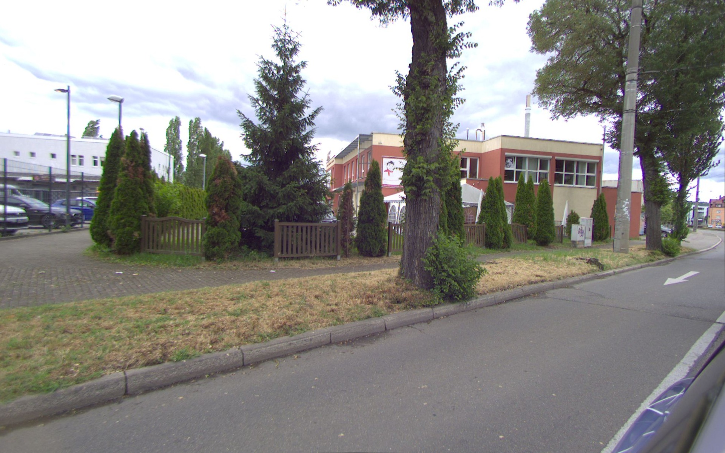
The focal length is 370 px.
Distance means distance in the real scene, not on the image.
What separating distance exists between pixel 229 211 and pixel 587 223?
19.7m

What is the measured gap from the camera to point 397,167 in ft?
20.6

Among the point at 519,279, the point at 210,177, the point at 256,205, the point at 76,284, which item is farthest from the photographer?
the point at 256,205

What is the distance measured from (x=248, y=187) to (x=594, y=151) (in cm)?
2726

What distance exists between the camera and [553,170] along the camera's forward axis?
2730 cm

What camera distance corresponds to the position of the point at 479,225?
1650 cm

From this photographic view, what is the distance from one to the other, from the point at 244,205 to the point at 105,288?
14.2 ft

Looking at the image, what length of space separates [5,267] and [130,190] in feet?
9.93

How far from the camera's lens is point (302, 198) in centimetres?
1053

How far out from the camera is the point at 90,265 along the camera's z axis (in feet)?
28.8

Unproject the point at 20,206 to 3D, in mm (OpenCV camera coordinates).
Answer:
(-11957, -540, 13317)

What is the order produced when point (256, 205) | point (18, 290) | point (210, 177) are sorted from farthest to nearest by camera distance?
point (256, 205) > point (210, 177) > point (18, 290)

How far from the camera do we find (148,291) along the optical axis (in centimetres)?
641

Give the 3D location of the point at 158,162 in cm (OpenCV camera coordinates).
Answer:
(-3456, -995, 6501)

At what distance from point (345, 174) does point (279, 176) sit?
2776 centimetres

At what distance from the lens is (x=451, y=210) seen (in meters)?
14.0

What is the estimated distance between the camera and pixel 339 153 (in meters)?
36.2

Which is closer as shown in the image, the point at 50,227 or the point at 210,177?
the point at 210,177

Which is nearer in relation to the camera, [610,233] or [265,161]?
[265,161]

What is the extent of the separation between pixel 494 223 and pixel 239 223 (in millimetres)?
10442

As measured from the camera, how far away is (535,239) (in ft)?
66.7

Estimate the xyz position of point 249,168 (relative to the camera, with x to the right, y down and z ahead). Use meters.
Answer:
(-3.27, -1.56, 11.35)
